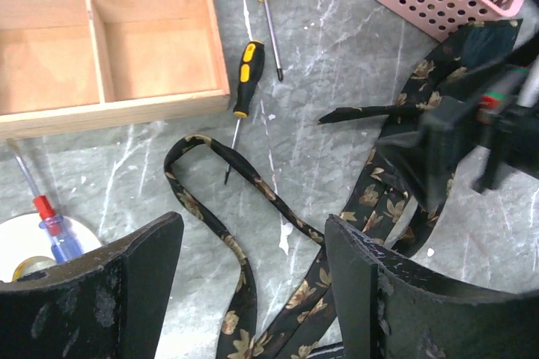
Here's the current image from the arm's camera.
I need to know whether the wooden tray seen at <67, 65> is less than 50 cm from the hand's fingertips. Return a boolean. True
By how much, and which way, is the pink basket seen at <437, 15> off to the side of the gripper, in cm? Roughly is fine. It's 21 cm right.
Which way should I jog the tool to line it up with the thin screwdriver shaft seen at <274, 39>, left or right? right
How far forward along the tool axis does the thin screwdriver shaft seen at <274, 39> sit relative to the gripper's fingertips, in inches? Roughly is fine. Close to 11 in.
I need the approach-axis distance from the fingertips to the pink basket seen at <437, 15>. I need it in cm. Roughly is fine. Around 32 cm forward.
